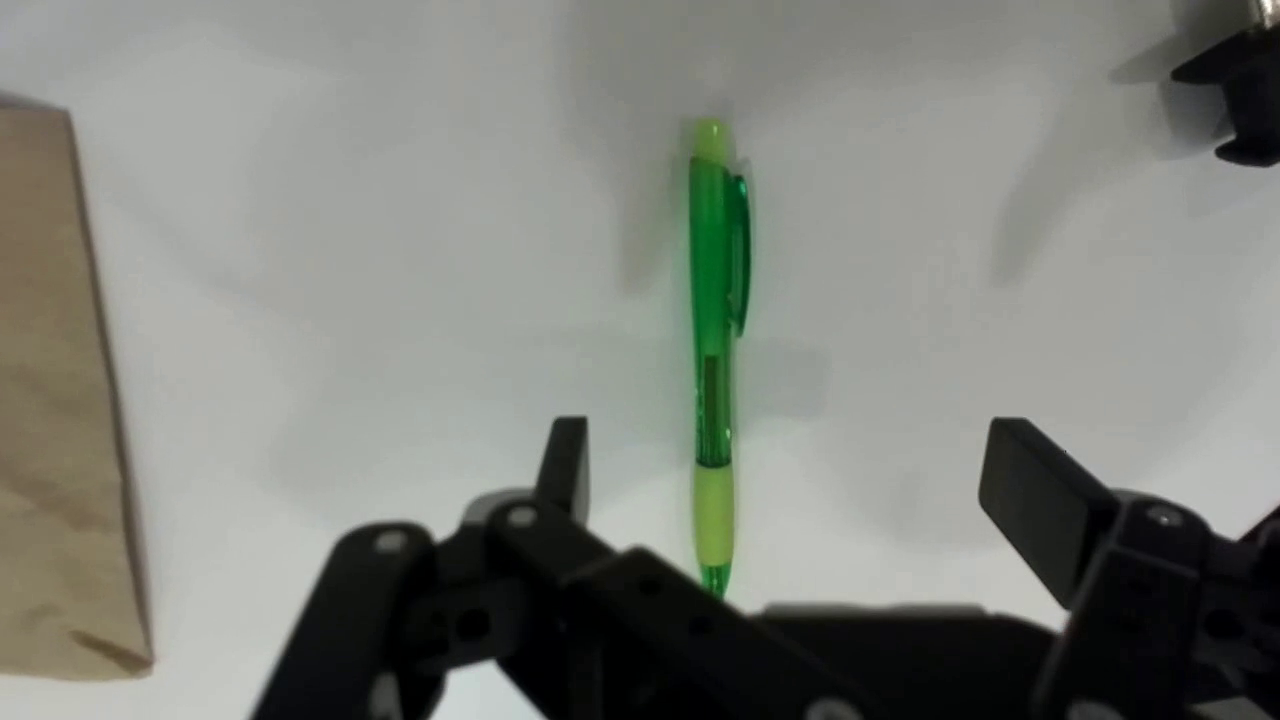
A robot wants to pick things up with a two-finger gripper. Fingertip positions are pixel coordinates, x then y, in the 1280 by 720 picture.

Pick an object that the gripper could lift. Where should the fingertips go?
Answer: [[604, 417], [816, 428]]

